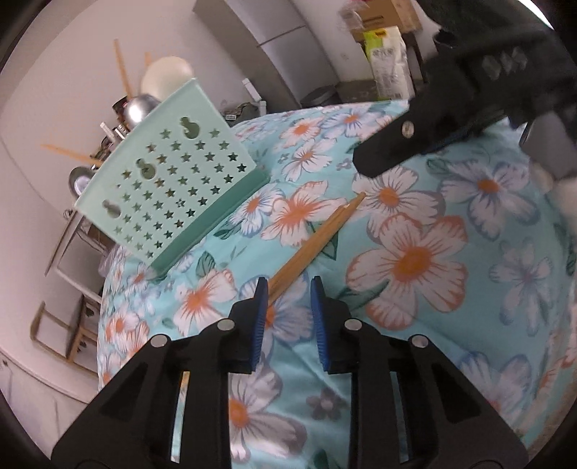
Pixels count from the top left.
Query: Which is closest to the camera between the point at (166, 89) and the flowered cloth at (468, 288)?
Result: flowered cloth at (468, 288)
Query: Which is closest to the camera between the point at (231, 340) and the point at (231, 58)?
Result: point at (231, 340)
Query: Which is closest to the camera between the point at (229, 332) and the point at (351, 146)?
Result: point at (229, 332)
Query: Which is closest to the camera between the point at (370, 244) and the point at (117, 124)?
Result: point at (370, 244)
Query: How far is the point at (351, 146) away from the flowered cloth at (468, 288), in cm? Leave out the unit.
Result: 16.2
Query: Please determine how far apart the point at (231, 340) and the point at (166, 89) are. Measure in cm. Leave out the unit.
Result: 21.0
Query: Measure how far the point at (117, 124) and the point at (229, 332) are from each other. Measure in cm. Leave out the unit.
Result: 235.2
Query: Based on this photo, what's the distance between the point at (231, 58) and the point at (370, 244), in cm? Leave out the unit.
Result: 245.6
